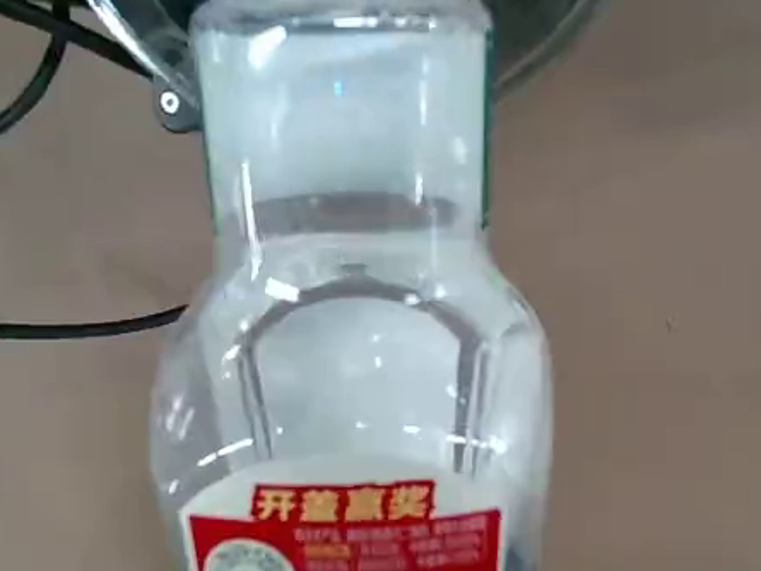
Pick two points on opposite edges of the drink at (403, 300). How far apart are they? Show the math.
Physical size ≈ 5.8 cm
Endpoints: (197, 300), (527, 300)
Size in pixels = 527 - 197 = 330 px
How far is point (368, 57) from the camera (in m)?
0.107
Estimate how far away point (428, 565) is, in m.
0.104
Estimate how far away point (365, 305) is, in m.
0.108
